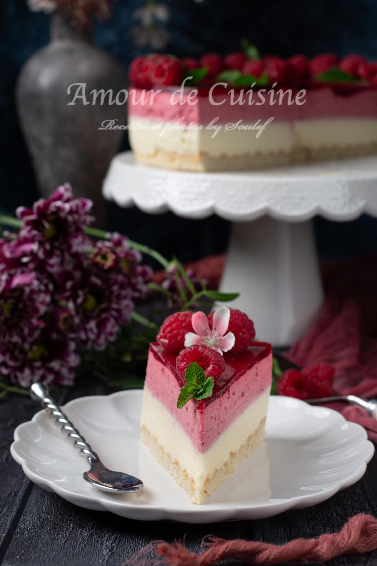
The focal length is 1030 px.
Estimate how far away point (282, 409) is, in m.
0.618
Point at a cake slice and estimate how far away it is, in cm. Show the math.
Pixel: (208, 410)
Edge pixels: (191, 502), (222, 308)
Size in the image = √((222 − 191)² + (502 − 308)²) = 196 px
Real size ≈ 10.6 cm
Depth = focal length × real size / size in the image = 1030 × 10.6 / 196 = 55.7 cm
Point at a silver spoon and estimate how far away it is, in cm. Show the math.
Pixel: (85, 449)
Edge pixels: (31, 386), (123, 492)
Size in the image = √((123 − 31)² + (492 − 386)²) = 140 px
Real size ≈ 7.3 cm
Depth = focal length × real size / size in the image = 1030 × 7.3 / 140 = 53.7 cm
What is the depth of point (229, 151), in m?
0.774
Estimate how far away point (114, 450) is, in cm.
57.2
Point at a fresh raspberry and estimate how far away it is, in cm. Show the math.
Pixel: (202, 360)
Edge pixels: (177, 356), (224, 364)
Size in the image = √((224 − 177)² + (364 − 356)²) = 48 px
Real size ≈ 2.5 cm
Depth = focal length × real size / size in the image = 1030 × 2.5 / 48 = 53.6 cm
